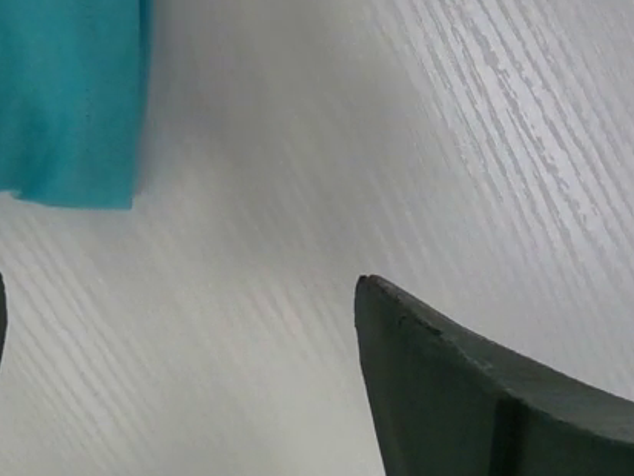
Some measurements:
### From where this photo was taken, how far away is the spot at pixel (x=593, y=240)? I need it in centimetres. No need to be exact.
roughly 18 centimetres

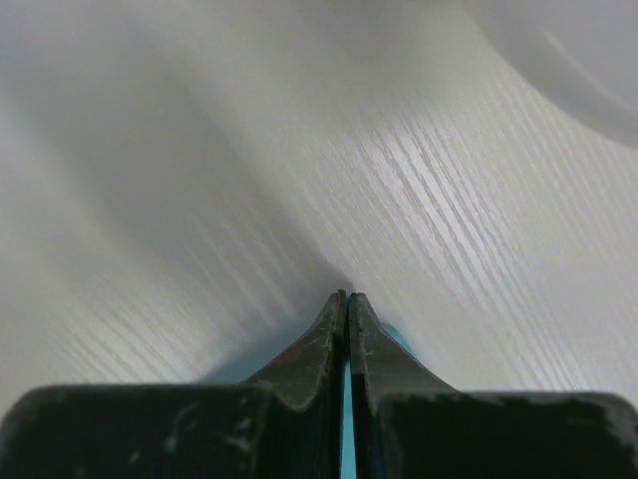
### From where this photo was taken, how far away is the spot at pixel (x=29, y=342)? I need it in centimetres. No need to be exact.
roughly 15 centimetres

